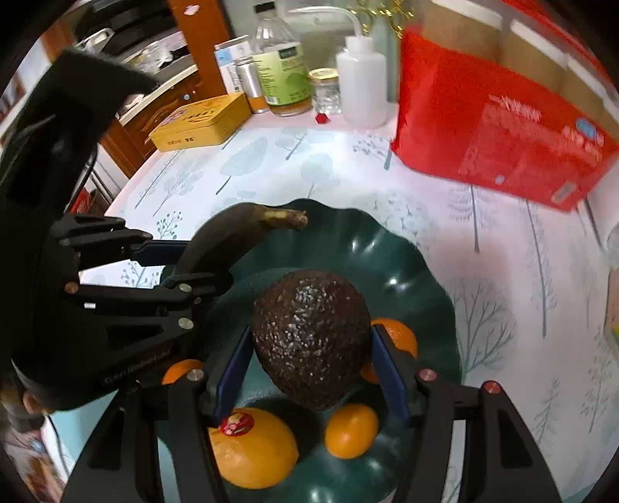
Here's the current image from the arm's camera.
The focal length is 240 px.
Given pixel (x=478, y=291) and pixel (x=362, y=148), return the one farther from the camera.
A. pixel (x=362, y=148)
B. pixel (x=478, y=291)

A

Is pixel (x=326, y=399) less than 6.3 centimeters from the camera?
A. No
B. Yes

A

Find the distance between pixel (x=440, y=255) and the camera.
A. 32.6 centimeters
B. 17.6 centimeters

B

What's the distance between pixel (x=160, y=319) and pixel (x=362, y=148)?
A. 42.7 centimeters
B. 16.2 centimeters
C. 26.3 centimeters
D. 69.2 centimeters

C

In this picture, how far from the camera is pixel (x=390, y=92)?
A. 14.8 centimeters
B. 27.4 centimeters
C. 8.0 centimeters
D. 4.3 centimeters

B

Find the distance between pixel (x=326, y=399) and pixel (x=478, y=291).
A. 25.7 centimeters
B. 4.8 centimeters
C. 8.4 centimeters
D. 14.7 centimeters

D

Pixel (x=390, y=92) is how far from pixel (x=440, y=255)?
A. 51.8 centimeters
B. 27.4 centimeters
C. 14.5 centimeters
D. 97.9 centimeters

B

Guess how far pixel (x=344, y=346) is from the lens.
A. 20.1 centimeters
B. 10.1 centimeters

B

